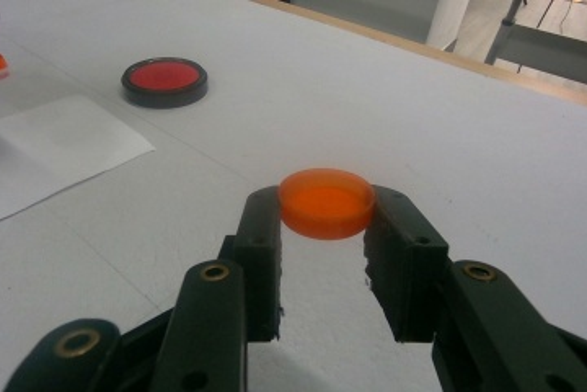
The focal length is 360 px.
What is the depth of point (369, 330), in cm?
15.8
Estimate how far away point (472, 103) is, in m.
0.33
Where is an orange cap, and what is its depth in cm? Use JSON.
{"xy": [325, 195], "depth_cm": 10.2}
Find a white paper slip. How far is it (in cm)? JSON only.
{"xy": [28, 154], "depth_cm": 22.7}
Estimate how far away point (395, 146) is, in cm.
26.6
